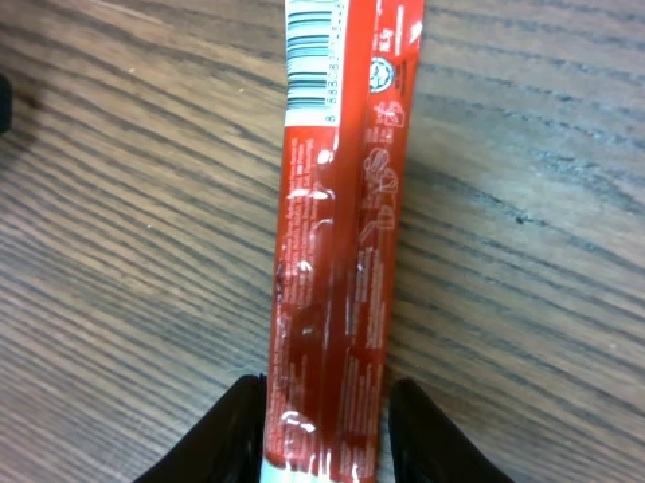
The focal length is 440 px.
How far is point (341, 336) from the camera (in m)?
0.100
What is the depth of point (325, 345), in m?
0.100
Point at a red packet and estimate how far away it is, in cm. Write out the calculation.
Location: (354, 38)
Edges: (278, 237), (396, 244)
Size in the image = √((396 − 278)² + (244 − 237)²) = 118 px
True size ≈ 2.8 cm
Depth = focal length × true size ÷ size in the image = 440 × 2.8 ÷ 118 = 10.4 cm
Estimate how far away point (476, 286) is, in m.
0.106
